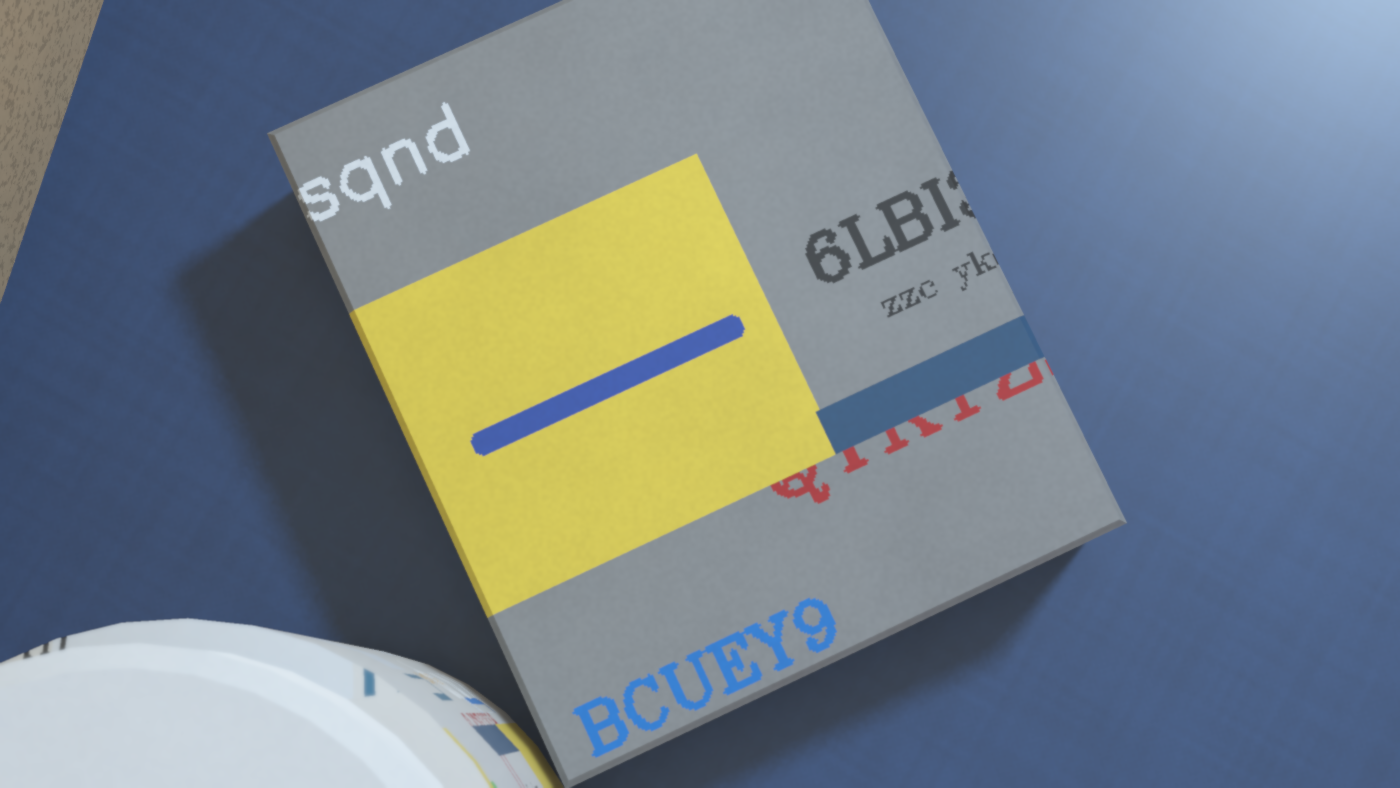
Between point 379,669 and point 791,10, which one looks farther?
point 791,10

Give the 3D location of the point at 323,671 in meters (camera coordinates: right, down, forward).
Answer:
(-0.033, 0.024, 0.202)

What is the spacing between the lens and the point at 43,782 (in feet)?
0.60

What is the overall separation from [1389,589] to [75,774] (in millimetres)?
184

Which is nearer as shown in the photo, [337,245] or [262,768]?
[262,768]

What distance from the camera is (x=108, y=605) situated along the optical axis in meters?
0.30

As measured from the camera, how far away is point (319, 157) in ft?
0.92

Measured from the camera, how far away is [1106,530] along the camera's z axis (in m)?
0.28

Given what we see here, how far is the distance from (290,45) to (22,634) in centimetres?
8.6

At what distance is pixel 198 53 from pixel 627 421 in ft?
0.28

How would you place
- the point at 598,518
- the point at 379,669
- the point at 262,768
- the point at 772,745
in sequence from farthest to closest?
1. the point at 772,745
2. the point at 598,518
3. the point at 379,669
4. the point at 262,768

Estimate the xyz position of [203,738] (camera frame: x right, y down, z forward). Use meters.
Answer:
(-0.039, 0.027, 0.183)

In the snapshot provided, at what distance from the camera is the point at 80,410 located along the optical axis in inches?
11.96

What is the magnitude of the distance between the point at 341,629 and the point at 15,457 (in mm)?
49

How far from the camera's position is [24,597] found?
30.0 cm

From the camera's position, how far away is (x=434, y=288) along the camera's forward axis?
278 mm

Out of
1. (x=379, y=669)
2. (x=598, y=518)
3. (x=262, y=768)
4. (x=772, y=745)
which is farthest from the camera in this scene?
(x=772, y=745)

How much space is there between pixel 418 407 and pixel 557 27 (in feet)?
0.16

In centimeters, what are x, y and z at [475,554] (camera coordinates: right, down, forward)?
(-2.7, 1.9, 27.4)

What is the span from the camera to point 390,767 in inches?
7.25

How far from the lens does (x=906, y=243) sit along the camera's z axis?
11.00 inches

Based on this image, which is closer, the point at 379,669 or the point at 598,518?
the point at 379,669

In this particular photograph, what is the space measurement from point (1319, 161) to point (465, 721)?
14.8 centimetres
